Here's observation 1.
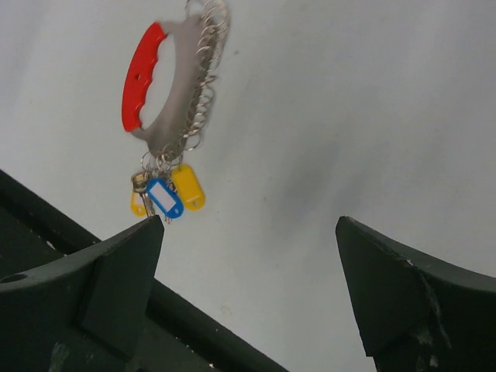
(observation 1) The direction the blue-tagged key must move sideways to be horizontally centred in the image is right.
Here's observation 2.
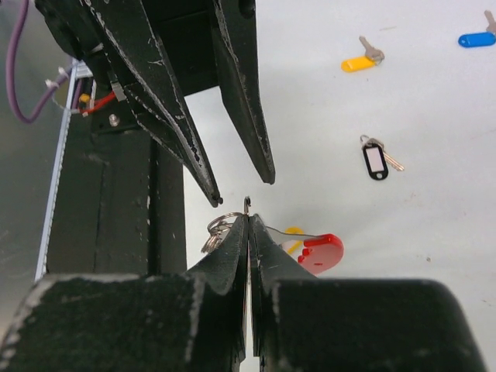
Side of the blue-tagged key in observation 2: right.
